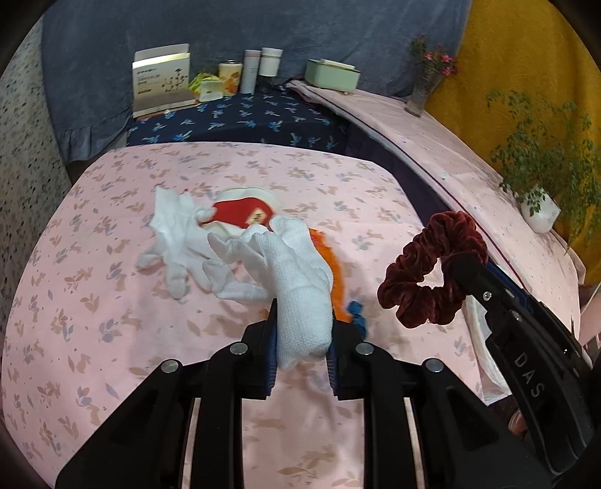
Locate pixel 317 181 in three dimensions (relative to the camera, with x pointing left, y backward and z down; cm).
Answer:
(-2.8, -37.9, -10.5)

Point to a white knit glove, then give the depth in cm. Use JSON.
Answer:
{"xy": [297, 271], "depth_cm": 10.6}

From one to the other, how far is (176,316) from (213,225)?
0.335 feet

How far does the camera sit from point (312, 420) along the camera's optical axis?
0.529 feet

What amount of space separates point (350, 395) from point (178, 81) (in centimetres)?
92.9

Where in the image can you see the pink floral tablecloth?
(94, 301)

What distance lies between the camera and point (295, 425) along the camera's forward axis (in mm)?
156

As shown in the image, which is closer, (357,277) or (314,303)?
(314,303)

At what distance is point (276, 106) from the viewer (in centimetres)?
70.3

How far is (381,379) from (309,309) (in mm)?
42

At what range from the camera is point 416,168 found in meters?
0.49

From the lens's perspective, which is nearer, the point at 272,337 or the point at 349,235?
the point at 272,337

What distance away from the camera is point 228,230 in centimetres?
22.1

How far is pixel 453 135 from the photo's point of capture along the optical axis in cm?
88.6

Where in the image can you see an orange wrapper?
[336,270]

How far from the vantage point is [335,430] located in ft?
0.52

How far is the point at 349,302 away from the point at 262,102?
756 millimetres

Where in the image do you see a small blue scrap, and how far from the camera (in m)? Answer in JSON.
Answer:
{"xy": [357, 314], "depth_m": 0.222}

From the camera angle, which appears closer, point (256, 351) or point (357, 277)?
point (256, 351)

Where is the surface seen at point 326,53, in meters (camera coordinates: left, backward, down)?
(-0.111, -0.742, -0.824)

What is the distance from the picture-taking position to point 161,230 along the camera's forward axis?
23.5 centimetres
